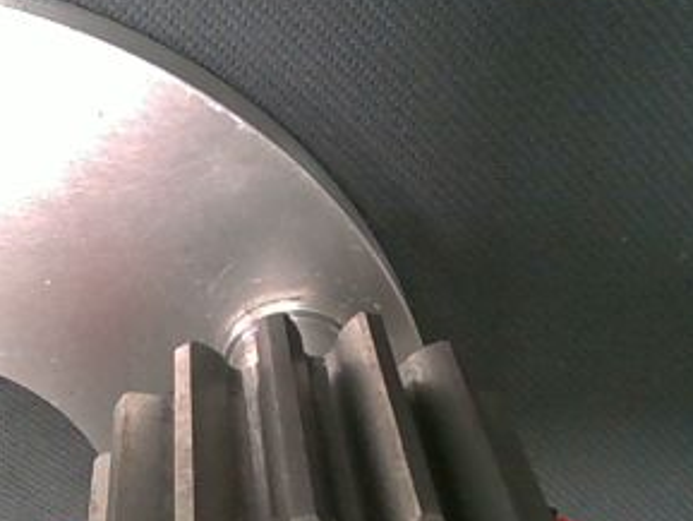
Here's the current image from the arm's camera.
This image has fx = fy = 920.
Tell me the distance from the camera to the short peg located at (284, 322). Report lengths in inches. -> 3.4 inches.
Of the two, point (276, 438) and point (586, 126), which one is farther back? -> Point (586, 126).
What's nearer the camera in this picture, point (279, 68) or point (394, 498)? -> Point (394, 498).
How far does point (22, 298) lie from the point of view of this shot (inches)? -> 3.9 inches.
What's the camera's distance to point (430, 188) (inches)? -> 4.1 inches.
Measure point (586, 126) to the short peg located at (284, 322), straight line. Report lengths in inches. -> 1.6 inches.
